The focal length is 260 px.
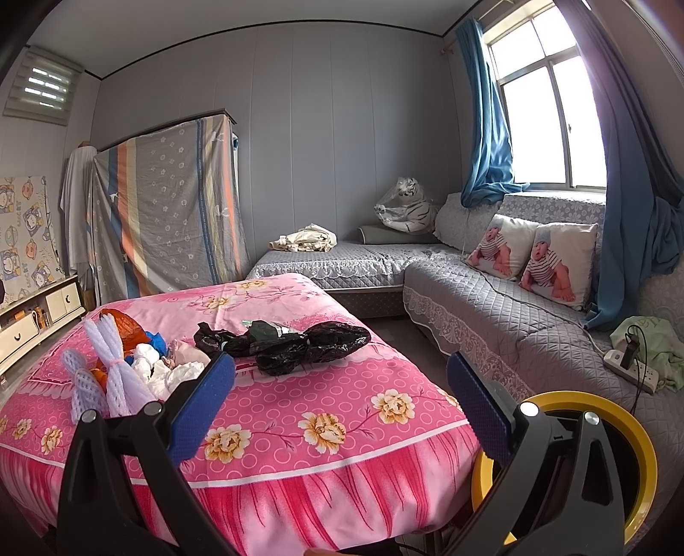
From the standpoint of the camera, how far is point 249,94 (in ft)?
6.57

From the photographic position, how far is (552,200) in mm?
1095

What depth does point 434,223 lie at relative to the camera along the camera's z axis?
92.13 inches

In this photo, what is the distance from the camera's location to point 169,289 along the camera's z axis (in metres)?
1.88

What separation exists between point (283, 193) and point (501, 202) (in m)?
1.86

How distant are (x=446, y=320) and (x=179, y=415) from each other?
1.10m

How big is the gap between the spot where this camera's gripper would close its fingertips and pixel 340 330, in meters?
0.20

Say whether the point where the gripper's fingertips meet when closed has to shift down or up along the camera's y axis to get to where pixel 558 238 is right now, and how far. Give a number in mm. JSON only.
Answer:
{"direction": "up", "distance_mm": 216}

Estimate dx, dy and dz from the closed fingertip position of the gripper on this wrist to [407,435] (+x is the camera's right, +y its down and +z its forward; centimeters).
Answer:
(6.1, 11.4, 8.5)

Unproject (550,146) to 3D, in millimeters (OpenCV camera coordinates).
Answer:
(1593, -1005, 1337)

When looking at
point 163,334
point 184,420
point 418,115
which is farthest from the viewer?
point 418,115

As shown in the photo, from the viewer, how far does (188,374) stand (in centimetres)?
25.5

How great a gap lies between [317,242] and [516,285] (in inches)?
55.66

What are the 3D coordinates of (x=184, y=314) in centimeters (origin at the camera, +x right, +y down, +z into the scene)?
(-36.2, 8.3, 52.0)

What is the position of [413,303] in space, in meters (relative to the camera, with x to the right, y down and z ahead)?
(0.388, 0.137, 1.402)

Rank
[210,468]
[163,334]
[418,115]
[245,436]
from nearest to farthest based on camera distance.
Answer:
[210,468] < [245,436] < [163,334] < [418,115]

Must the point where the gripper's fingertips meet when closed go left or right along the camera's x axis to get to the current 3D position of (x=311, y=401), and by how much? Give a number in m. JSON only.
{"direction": "left", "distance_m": 0.035}

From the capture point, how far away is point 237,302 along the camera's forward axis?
582 mm

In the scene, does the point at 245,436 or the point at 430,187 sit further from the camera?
the point at 430,187

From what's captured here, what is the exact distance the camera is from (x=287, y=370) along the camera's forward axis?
11.99 inches

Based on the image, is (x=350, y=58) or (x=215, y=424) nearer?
(x=215, y=424)

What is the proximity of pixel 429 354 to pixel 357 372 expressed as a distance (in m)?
1.11

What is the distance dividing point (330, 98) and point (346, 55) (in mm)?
602

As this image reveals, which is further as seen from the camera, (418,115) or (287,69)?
(418,115)

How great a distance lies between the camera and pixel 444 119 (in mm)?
2313

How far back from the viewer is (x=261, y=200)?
231.0 cm

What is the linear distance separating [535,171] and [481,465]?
7.361 feet
